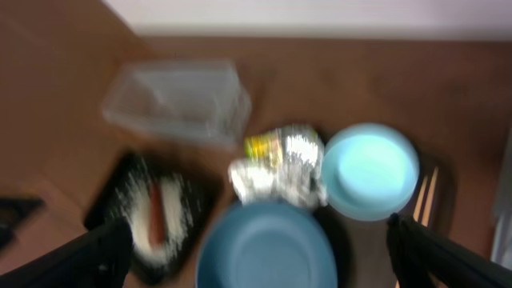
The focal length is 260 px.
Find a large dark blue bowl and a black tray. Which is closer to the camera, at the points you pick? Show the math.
Large dark blue bowl: at (266, 250), depth ~ 39.4 cm
Black tray: at (202, 188), depth ~ 48.6 cm
Depths: 39.4 < 48.6
Answer: large dark blue bowl
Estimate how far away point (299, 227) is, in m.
0.38
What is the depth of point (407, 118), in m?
0.39
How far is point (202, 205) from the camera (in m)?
0.47
